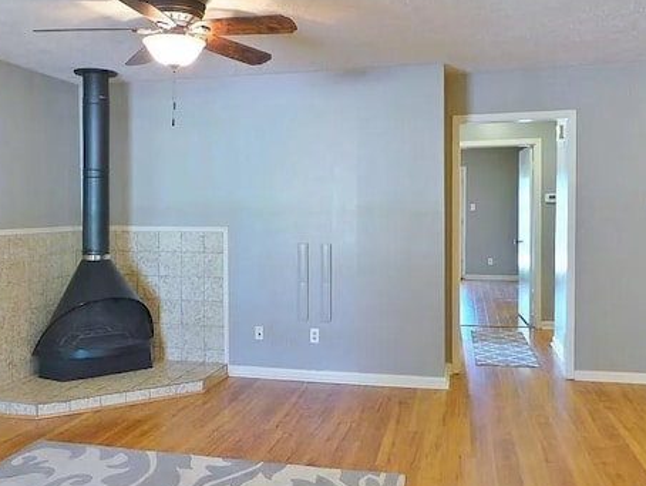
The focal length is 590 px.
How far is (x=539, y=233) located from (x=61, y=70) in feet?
16.3

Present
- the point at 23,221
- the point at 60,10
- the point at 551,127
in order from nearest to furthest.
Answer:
1. the point at 60,10
2. the point at 23,221
3. the point at 551,127

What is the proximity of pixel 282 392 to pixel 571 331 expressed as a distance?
7.46 ft

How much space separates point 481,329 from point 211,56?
4.27m

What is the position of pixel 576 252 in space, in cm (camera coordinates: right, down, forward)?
(196, 7, 467)

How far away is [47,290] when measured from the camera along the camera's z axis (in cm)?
456

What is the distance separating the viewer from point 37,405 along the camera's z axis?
377cm

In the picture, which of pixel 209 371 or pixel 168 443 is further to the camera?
pixel 209 371

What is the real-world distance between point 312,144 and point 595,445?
276 centimetres

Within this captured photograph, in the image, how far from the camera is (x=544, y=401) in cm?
416

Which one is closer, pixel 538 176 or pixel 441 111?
pixel 441 111

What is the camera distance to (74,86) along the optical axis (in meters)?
4.84

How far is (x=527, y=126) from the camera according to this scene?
6618mm

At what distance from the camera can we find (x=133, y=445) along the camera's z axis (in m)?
3.33

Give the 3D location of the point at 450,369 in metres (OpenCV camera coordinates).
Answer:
(1.02, 1.02, 4.85)

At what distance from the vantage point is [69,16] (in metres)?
3.07

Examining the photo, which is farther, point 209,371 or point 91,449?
point 209,371

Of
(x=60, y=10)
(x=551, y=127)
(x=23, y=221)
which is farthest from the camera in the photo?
(x=551, y=127)

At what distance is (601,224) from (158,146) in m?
3.58

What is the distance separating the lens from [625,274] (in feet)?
15.1

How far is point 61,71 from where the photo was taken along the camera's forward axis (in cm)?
439

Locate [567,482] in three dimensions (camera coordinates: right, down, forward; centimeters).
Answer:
(117, 115, 293)

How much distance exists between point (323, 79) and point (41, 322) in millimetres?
2894
